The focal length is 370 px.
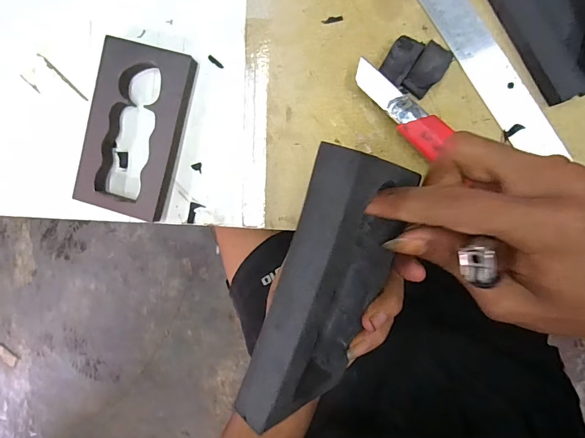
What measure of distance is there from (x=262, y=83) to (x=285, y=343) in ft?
0.75

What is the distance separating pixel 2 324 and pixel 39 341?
0.451 feet

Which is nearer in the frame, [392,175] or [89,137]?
[392,175]

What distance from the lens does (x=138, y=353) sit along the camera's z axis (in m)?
1.10

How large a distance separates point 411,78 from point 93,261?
41.35 inches

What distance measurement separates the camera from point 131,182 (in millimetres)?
335

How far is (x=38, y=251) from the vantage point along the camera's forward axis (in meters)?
1.07

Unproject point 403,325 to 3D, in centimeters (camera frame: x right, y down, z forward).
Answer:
(11.8, 11.5, 41.2)

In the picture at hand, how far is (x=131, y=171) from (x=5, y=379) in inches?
49.61

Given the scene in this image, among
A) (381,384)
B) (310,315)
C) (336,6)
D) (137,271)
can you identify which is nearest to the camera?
(310,315)

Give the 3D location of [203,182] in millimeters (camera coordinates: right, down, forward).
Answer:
(-81, -33, 331)

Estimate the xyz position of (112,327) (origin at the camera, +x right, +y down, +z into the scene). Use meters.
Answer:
(-0.554, 0.330, 1.102)

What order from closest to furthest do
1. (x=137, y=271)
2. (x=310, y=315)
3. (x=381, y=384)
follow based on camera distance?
1. (x=310, y=315)
2. (x=381, y=384)
3. (x=137, y=271)

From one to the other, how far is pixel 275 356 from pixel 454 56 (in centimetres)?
26.8

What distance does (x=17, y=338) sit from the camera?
1124mm

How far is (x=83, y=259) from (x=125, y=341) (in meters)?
0.28

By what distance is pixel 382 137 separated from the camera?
0.31 meters

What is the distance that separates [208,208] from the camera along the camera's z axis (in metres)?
0.33

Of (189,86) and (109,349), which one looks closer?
(189,86)

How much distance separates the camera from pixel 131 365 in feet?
3.64

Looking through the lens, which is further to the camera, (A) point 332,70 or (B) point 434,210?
(A) point 332,70

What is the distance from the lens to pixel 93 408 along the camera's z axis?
113.7 cm

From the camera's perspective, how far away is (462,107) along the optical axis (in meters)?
0.31
